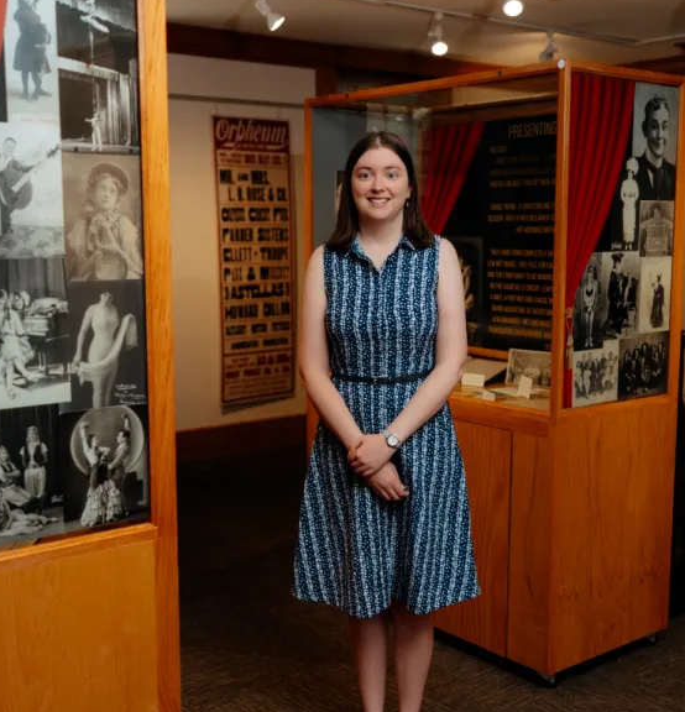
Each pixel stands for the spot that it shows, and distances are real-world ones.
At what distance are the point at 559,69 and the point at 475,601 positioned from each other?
5.71 feet

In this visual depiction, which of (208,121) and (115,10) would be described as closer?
(115,10)

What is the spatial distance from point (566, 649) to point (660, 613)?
1.67ft

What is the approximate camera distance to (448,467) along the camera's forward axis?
8.14 feet

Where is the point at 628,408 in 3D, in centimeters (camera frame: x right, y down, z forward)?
(94, 17, 326)

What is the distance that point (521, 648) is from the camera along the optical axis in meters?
3.21

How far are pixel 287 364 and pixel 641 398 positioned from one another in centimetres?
359

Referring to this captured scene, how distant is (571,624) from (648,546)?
0.45m

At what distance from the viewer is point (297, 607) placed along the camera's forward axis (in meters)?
3.86

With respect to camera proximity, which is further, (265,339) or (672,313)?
(265,339)

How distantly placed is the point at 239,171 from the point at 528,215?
10.4 ft

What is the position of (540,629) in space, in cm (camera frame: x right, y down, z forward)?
(63, 87, 313)

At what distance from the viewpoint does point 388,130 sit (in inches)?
148

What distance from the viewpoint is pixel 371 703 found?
2641 mm

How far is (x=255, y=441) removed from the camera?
652 centimetres

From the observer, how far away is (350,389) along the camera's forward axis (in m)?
2.47

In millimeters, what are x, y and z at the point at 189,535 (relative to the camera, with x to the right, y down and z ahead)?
(-735, 866, 4781)

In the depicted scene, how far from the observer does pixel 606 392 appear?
126 inches

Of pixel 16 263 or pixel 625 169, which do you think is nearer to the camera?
pixel 16 263

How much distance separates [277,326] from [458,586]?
4.18m

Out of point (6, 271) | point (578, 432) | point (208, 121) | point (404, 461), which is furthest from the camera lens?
point (208, 121)

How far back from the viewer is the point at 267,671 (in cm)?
328

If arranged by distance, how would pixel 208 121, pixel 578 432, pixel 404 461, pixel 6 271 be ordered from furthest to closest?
pixel 208 121, pixel 578 432, pixel 404 461, pixel 6 271
